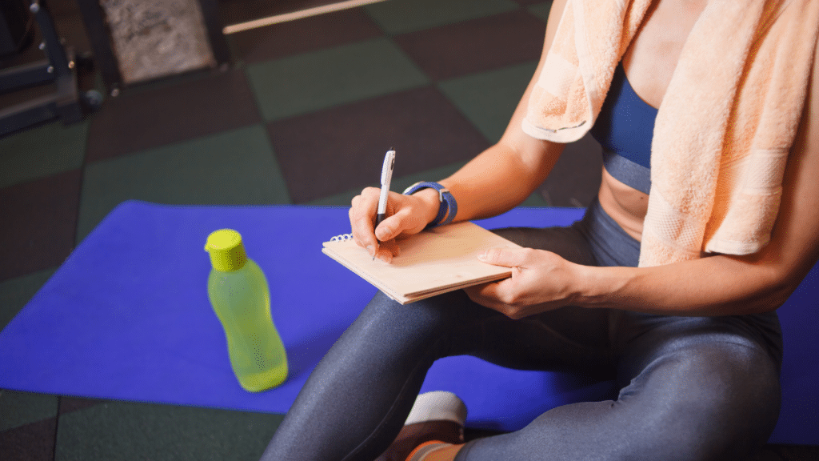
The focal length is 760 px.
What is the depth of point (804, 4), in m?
0.672
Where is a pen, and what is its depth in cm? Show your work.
Pixel: (385, 186)
Endpoints: (373, 258), (391, 147)
Apparent span = sqrt((391 - 373)^2 + (258 - 147)^2) = 112 px
Physical span ≈ 11.0 cm
Distance = focal length * physical span / apparent span = 760 * 11.0 / 112 = 74.6 cm
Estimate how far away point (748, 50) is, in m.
0.697
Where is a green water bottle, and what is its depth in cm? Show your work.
Pixel: (244, 313)
Endpoints: (219, 230), (267, 388)
Apparent span = sqrt((267 - 219)^2 + (388 - 230)^2) = 165 px
Physical span ≈ 21.4 cm
Distance = focal length * physical span / apparent span = 760 * 21.4 / 165 = 98.6 cm
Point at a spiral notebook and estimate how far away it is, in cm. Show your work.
Pixel: (425, 261)
Endpoints: (323, 253), (518, 246)
Apparent span = sqrt((518 - 323)^2 + (253 - 246)^2) = 195 px
Physical span ≈ 19.1 cm
Distance = focal length * physical span / apparent span = 760 * 19.1 / 195 = 74.4 cm
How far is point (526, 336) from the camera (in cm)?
82.9
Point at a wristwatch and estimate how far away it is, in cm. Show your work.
Pixel: (442, 198)
Endpoints: (417, 182), (453, 218)
Apparent span = sqrt((453 - 417)^2 + (218 - 182)^2) = 51 px
Physical span ≈ 5.5 cm
Distance = focal length * physical span / apparent span = 760 * 5.5 / 51 = 82.0 cm
